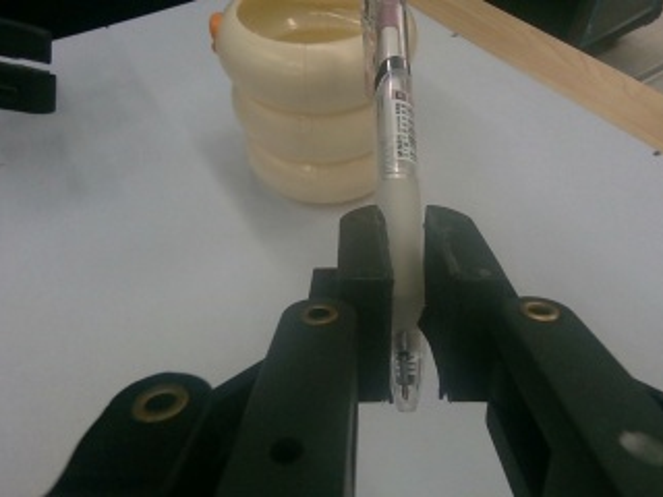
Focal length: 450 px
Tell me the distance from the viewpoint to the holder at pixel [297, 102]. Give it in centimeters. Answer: ~21.6 centimetres.
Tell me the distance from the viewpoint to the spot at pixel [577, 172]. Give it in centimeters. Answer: ~28.1 centimetres.
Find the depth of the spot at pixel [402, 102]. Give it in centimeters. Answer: ~12.3 centimetres.
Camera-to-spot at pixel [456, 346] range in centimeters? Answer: ~7.9 centimetres.
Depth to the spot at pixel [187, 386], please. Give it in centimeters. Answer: ~6.4 centimetres.
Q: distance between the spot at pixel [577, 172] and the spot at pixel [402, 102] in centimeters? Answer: ~21.2 centimetres.
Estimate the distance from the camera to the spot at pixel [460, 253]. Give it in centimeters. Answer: ~8.6 centimetres.
